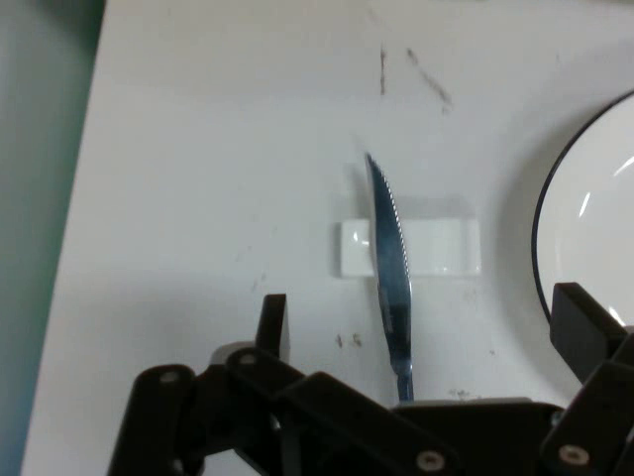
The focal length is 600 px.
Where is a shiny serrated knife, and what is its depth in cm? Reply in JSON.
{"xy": [390, 257], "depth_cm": 31.0}
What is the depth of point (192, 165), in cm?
35.2
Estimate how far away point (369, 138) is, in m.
0.340
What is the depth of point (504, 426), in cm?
10.9
